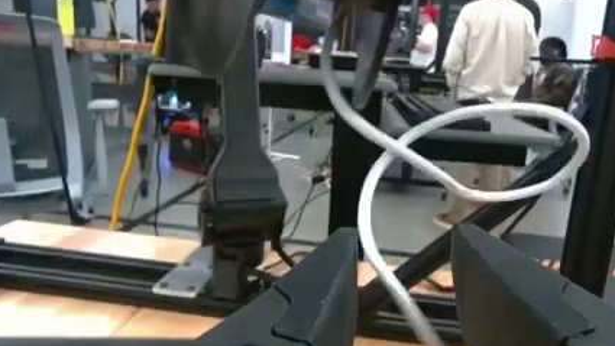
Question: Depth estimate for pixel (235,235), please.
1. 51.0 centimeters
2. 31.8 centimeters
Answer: 1

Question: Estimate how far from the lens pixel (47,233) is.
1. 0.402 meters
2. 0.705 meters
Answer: 2

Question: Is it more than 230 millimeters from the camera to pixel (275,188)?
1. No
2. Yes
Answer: 2

